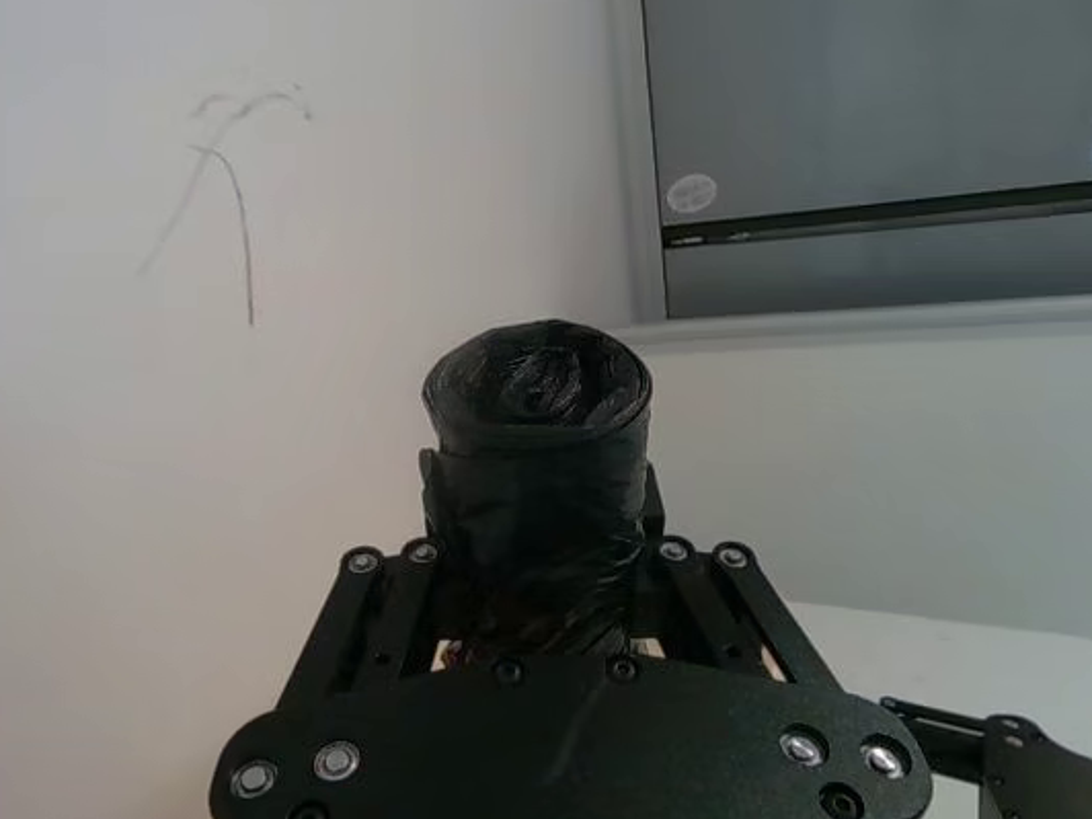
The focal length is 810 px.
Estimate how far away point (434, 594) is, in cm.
15.6
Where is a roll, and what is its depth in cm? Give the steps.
Position in the image: (538, 473)
Endpoints: (425, 488), (645, 488)
Apparent size = 645 − 425 = 220 px
Actual size ≈ 4.2 cm
Depth = focal length × actual size ÷ apparent size = 810 × 4.2 ÷ 220 = 15.5 cm
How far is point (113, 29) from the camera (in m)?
0.408
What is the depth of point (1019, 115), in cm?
93.8
